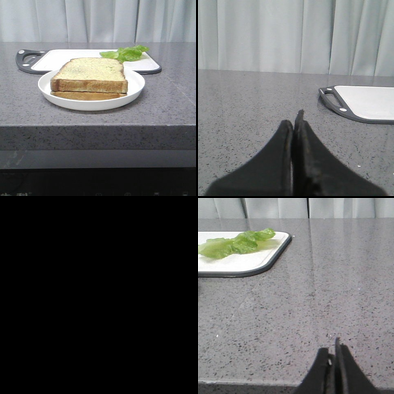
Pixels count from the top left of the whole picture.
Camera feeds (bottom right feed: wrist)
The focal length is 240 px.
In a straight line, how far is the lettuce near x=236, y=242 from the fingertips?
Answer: 40.3 cm
